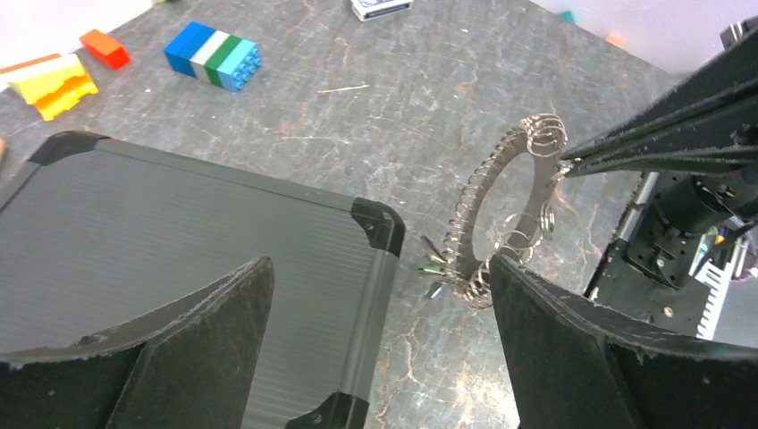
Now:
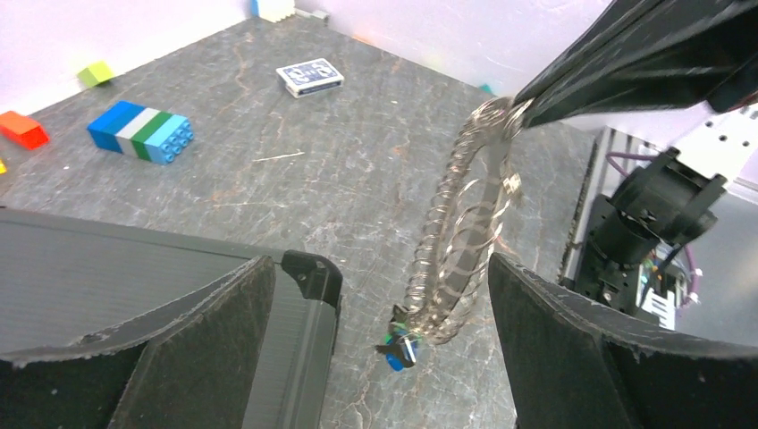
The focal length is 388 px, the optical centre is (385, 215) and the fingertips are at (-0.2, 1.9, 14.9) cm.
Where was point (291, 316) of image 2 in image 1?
[359, 263]
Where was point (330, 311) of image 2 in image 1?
[393, 260]
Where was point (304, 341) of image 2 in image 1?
[370, 288]
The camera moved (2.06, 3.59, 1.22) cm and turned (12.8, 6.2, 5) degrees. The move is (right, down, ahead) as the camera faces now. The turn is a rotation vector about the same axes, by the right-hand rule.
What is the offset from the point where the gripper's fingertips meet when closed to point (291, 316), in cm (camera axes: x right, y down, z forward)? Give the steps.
Match in image 1: (359, 263)
Lens distortion: small
Corrected for the turn = (359, 263) rotated by (-12.8, -6.2, -5) degrees = (322, 361)
Disparity in y = 361 - 316 = 45 px
Pixels from centre = 361 - 215 = 146 px
Depth = (focal length × move down - pixels from centre × move ahead) / disparity = (388 × 3.59 - 146 × 1.22) / 45 = (1392.92 - 178.12) / 45 = 1214.8 / 45 = 27.0 cm
Right of the camera = (x - centre x) × depth / focal length = (291 - 385) × 27.0 / 388 = -6.5 cm
Down from the camera = (y - centre y) × depth / focal length = (316 - 215) × 27.0 / 388 = 7.0 cm
From the fingertips = (right, down, depth) - fingertips = (-6.5, 7.0, 27.0) - (-0.2, 1.9, 14.9) = (-6.3, 5.1, 12.1) cm
Between the fingers? no
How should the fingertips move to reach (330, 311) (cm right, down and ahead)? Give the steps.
Match in image 1: (393, 260)
Lens distortion: small
Corrected for the turn = (393, 260) rotated by (-12.8, -6.2, -5) degrees = (358, 353)
Disparity in y = 353 - 311 = 42 px
Pixels from centre = 353 - 215 = 138 px
Depth = (focal length × move down - pixels from centre × move ahead) / disparity = (388 × 3.59 - 138 × 1.22) / 42 = (1392.92 - 168.36) / 42 = 1224.56 / 42 = 29.2 cm
Right of the camera = (x - centre x) × depth / focal length = (330 - 385) × 29.2 / 388 = -4.1 cm
Down from the camera = (y - centre y) × depth / focal length = (311 - 215) × 29.2 / 388 = 7.2 cm
From the fingertips = (right, down, depth) - fingertips = (-4.1, 7.2, 29.2) - (-0.2, 1.9, 14.9) = (-3.9, 5.3, 14.3) cm
Between the fingers? no
